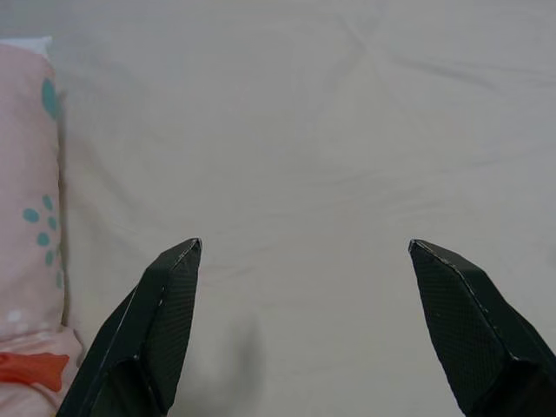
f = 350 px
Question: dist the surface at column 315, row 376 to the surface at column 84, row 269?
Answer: approx. 26.0 cm

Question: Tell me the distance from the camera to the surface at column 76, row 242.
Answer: approx. 38.5 cm

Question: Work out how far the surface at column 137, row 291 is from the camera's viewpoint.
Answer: approx. 7.9 cm

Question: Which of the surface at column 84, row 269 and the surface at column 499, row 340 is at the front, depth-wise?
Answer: the surface at column 499, row 340

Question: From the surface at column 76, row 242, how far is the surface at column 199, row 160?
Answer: approx. 16.3 cm

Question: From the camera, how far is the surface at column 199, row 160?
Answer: approx. 42.4 cm

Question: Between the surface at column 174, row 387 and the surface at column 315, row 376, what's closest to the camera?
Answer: the surface at column 174, row 387

